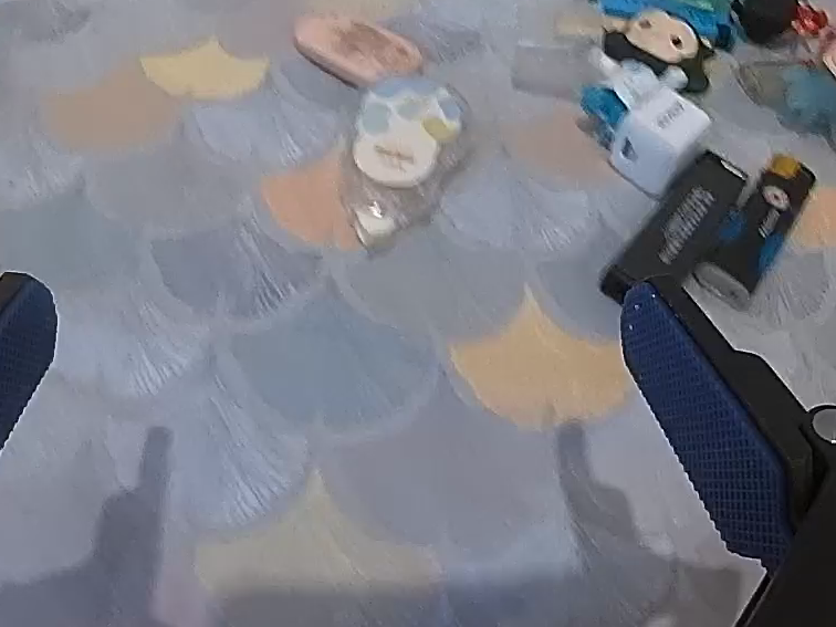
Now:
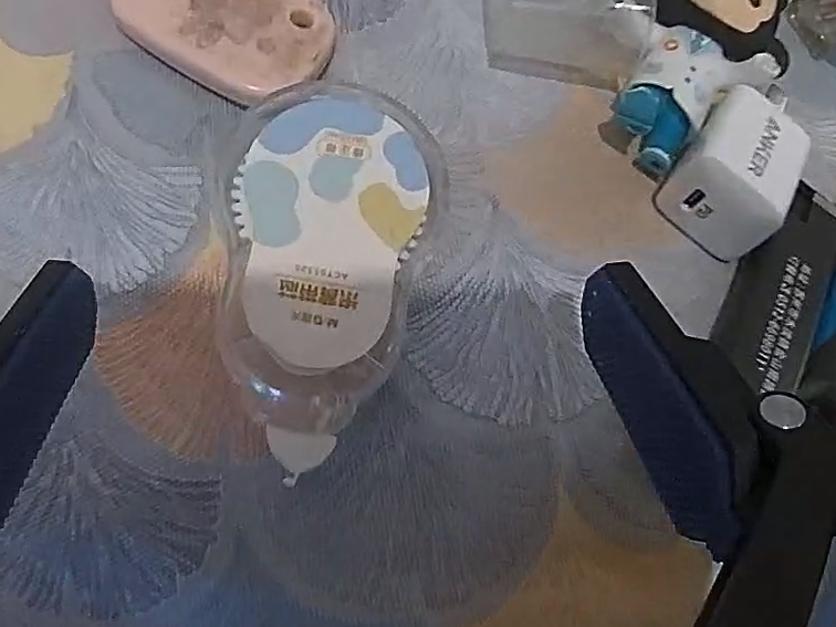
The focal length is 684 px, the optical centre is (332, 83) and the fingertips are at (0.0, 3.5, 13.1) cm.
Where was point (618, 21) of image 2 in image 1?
[591, 61]
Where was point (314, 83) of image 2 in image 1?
[405, 76]
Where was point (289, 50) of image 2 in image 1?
[393, 62]
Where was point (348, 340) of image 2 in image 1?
[407, 173]
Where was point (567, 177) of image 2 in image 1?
[552, 143]
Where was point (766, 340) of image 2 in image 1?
[671, 227]
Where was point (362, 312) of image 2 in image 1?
[416, 164]
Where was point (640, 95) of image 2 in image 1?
[594, 92]
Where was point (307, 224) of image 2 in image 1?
[393, 127]
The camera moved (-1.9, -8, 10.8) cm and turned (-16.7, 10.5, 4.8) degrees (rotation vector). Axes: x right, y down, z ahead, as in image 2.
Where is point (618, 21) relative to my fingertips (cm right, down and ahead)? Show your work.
Same point in image 1: (591, 61)
Lens distortion: large, but it mostly cancels out here
Corrected for the turn = (591, 61) rotated by (16.7, -10.5, -4.8) degrees = (454, -157)
Shift in y = -157 - 21 = -178 px
Pixels from centre = -157 - 83 = -240 px
Depth = (focal length * move down - pixels from centre * move ahead) / shift = (684 * (-8) - (-240) * 10.8) / (-178) = (-5472 - (-2592)) / (-178) = -2880 / (-178) = 16.2 cm
Right of the camera ~ 7.2 cm
Down from the camera ~ -1.6 cm
From the fingertips = (right, down, depth) - fingertips = (7.2, -1.6, 16.2) - (0.0, 3.5, 13.1) = (7.2, -5.1, 3.1) cm
Would closing now pinch that exact spot? no
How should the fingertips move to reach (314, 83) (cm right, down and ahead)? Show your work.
Same point in image 1: (405, 76)
Lens distortion: small
Corrected for the turn = (405, 76) rotated by (16.7, -10.5, -4.8) degrees = (269, -131)
Shift in y = -131 - 83 = -214 px
Pixels from centre = -131 - 83 = -214 px
Depth = (focal length * move down - pixels from centre * move ahead) / shift = (684 * (-8) - (-214) * 10.8) / (-214) = (-5472 - (-2311.2)) / (-214) = -3160.8 / (-214) = 14.8 cm
Right of the camera = (x - centre x) * depth / focal length = (314 - 332) * 14.8 / 684 = -0.4 cm
Down from the camera = (y - centre y) * depth / focal length = (83 - 83) * 14.8 / 684 = 0.0 cm
From the fingertips = (right, down, depth) - fingertips = (-0.4, 0.0, 14.8) - (0.0, 3.5, 13.1) = (-0.4, -3.5, 1.7) cm
Would closing now pinch that exact spot? no
